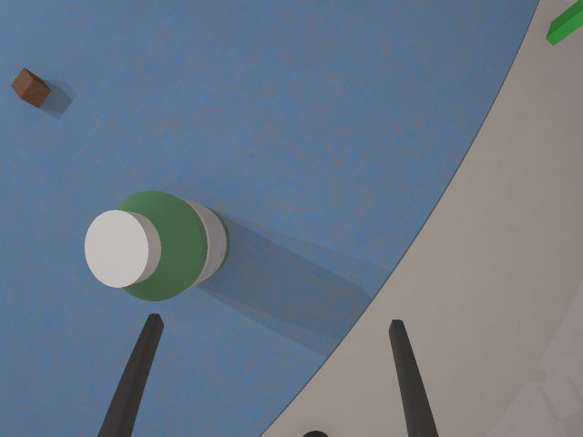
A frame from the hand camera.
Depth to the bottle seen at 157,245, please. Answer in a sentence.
The bottle seen at 157,245 is at a depth of 12.0 cm.
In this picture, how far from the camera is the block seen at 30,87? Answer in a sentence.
The block seen at 30,87 lies at roughly 20.1 cm from the camera.
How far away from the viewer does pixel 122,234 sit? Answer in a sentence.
The distance from the camera to pixel 122,234 comes out to 11.2 cm.
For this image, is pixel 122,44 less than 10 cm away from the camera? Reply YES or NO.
NO
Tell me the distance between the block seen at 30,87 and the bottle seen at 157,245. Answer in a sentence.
The distance from the block seen at 30,87 to the bottle seen at 157,245 is 23.0 cm.
